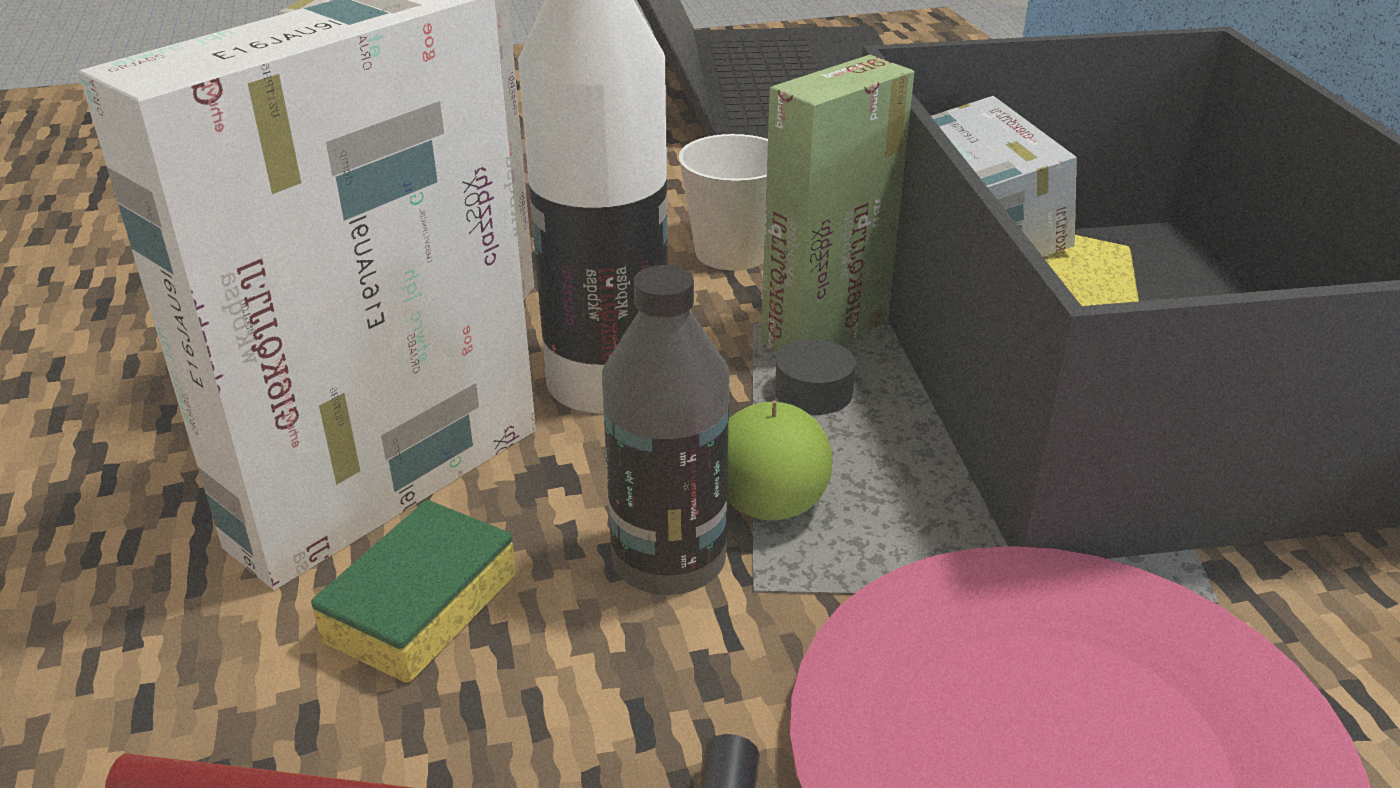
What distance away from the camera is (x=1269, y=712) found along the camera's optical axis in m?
0.599

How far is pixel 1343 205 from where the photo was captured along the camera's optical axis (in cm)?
83.3

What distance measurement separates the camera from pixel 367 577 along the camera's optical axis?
65.1cm

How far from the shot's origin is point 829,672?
617 millimetres

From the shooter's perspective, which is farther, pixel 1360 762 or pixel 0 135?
pixel 0 135

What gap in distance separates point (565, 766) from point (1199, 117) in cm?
74.6

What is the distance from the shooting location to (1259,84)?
916mm

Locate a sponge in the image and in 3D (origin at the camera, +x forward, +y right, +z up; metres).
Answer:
[414, 589], at (0.643, -0.151, -0.104)

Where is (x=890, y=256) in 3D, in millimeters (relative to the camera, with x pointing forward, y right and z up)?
(885, 139, 100)

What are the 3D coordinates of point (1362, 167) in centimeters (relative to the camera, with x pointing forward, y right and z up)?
(81.1, 44.3, 15.1)

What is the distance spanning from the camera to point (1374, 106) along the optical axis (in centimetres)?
106.0

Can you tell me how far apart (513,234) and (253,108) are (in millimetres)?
191

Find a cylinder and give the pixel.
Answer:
(815, 376)

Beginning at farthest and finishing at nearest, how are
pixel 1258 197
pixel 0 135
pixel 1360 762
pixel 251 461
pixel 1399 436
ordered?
pixel 0 135 > pixel 1258 197 > pixel 1399 436 > pixel 251 461 > pixel 1360 762

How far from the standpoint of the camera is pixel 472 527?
684mm

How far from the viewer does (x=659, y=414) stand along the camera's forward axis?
0.613 m

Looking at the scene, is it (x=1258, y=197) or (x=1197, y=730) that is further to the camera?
(x=1258, y=197)

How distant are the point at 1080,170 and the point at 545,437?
0.512 meters

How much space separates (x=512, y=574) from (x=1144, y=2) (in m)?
1.044
